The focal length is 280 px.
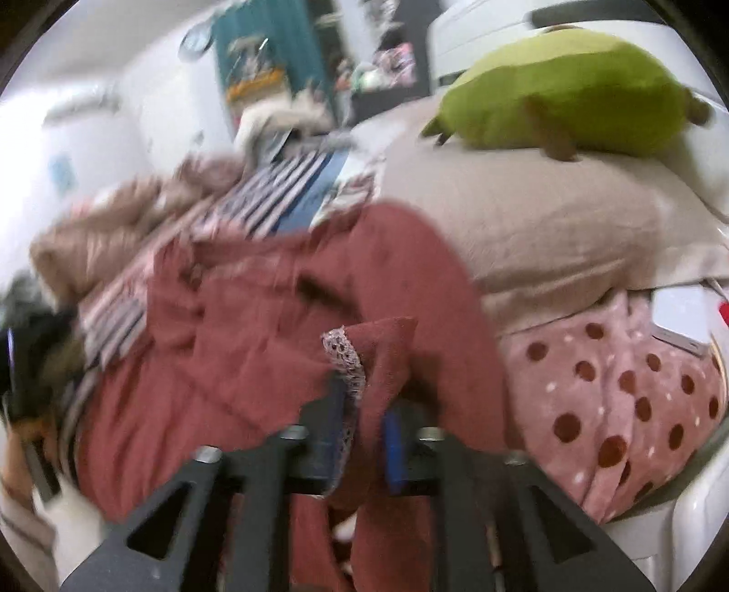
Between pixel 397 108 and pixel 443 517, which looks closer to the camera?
pixel 443 517

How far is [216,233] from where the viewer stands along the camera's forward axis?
44.1cm

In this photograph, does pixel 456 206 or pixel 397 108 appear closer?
pixel 456 206

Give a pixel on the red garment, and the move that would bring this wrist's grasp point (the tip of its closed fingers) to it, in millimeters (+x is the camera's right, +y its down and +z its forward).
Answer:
(291,318), offset (-63, -28, 124)

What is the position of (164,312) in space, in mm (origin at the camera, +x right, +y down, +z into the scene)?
(-246, 3, 294)

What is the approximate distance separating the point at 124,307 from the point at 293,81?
9.031ft

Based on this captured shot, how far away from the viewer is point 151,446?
0.173 metres

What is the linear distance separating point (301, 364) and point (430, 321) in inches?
3.93

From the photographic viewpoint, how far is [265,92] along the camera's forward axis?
205.1 centimetres

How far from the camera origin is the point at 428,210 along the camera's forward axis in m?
0.219

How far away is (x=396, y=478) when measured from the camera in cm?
6.3

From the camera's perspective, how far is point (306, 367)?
0.198 metres

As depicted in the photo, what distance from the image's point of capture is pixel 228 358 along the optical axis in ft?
0.758

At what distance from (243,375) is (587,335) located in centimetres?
27.2

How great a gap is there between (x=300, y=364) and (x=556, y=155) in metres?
0.290

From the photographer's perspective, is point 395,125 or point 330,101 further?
point 330,101

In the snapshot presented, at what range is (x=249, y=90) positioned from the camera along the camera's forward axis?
2.011 metres

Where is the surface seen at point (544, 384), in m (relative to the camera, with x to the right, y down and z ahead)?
(0.119, 0.048, 0.147)
